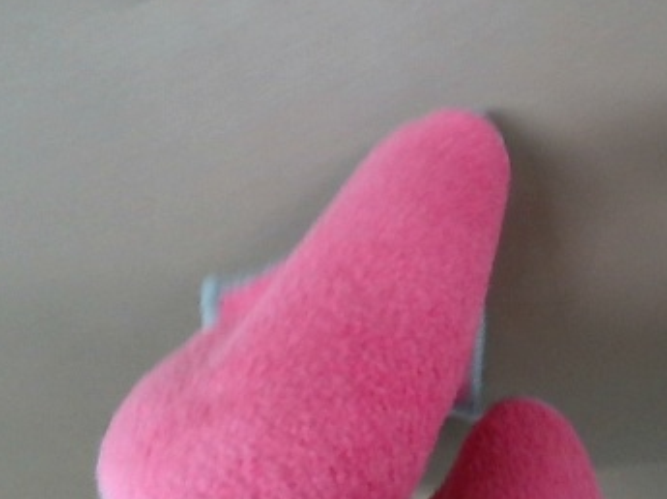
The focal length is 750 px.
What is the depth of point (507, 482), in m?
0.17
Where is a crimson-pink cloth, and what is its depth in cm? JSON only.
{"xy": [261, 467], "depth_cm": 11.8}
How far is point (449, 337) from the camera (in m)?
0.15
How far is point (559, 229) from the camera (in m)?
0.25
